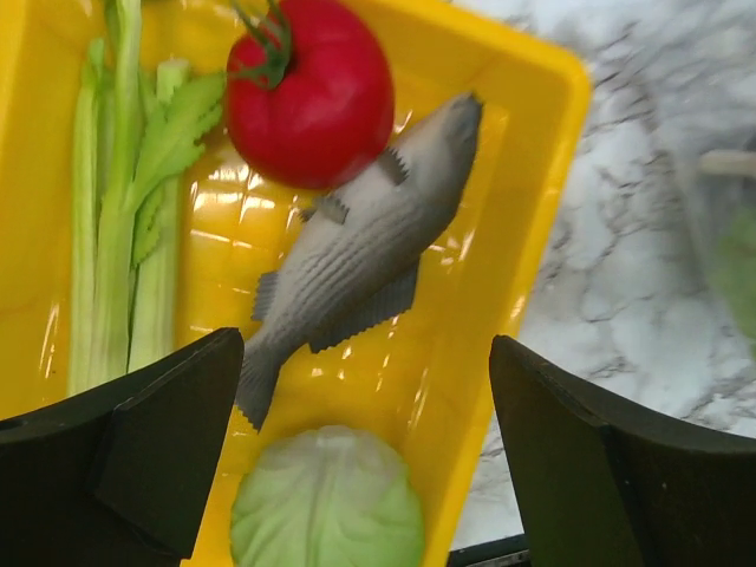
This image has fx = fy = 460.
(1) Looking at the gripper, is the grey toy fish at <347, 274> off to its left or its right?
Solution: left
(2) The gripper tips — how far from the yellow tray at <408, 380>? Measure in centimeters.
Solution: 14.5
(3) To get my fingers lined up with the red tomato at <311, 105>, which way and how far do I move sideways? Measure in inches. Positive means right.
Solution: -0.9
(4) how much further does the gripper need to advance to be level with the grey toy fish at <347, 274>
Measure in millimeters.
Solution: 77
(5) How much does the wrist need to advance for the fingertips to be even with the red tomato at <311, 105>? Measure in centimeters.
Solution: 9.5
